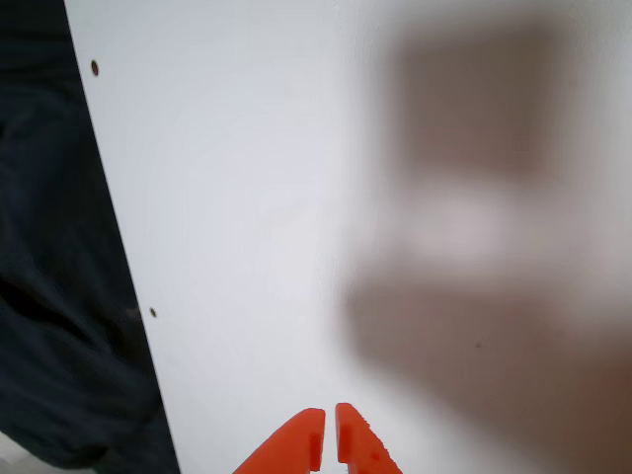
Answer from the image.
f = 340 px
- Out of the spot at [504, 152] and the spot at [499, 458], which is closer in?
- The spot at [504, 152] is the nearer one.
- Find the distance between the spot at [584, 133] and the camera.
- The spot at [584, 133] sits about 10.0 centimeters away.
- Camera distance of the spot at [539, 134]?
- Looks like 10.6 centimeters.
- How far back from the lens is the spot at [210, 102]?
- Roughly 17.5 centimeters from the viewpoint.
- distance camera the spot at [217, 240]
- Roughly 20.7 centimeters from the viewpoint.
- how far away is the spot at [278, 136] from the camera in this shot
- About 15.9 centimeters.
